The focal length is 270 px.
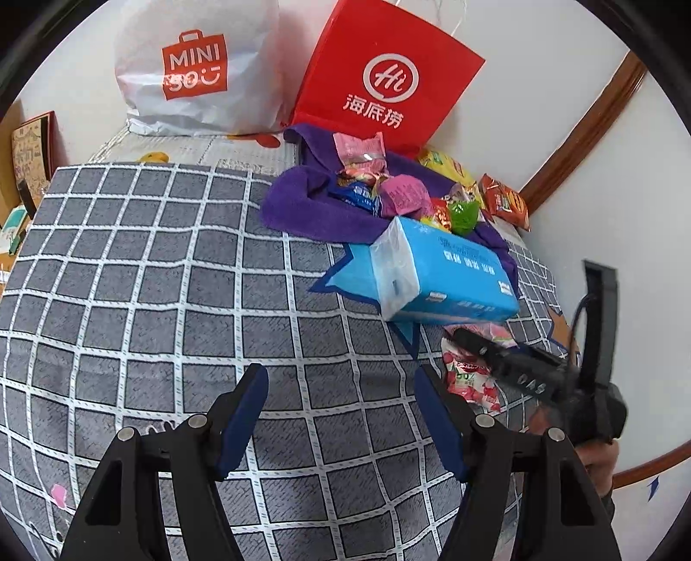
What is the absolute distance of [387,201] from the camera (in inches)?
10.14

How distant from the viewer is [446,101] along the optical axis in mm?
309

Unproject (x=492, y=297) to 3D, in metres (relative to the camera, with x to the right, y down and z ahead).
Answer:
(0.150, -0.002, 0.231)

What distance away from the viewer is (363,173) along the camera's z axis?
0.309m

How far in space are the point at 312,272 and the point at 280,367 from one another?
0.092 metres

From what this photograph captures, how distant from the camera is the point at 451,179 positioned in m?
0.434

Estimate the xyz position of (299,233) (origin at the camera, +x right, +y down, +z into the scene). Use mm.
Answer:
(-39, -62, 243)

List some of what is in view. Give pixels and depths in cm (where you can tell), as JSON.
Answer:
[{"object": "blue tissue pack", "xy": [445, 276], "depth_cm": 21.1}, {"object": "purple towel", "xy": [302, 207], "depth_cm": 22.7}, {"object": "red paper bag", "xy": [385, 74], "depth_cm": 27.6}, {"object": "white plastic bag", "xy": [194, 69]}]

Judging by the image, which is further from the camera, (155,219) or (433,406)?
(155,219)

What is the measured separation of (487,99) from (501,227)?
0.307 m

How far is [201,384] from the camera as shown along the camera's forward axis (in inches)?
5.81

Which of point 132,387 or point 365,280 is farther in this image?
point 365,280

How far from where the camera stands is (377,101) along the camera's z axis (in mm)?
317

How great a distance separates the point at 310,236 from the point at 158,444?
0.706ft

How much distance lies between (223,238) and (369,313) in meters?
0.145

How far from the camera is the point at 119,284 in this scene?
15.3cm

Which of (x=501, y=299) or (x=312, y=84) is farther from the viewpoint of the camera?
(x=312, y=84)

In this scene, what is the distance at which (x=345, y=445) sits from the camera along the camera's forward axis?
0.160 m
